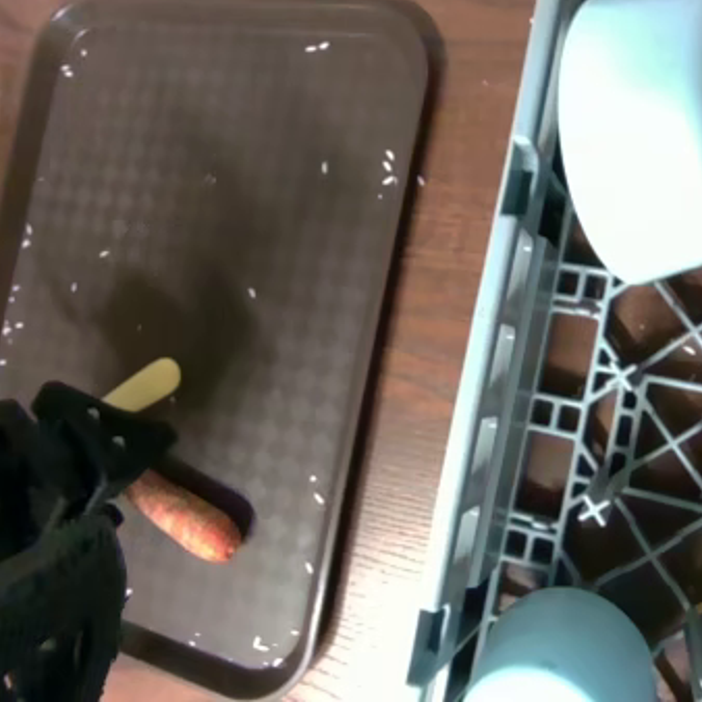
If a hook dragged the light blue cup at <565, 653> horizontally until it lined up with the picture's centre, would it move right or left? left
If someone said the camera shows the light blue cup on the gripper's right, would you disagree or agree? agree
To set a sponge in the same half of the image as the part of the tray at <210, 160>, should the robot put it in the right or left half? left
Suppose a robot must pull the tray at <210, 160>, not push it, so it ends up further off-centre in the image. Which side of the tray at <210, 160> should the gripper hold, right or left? left
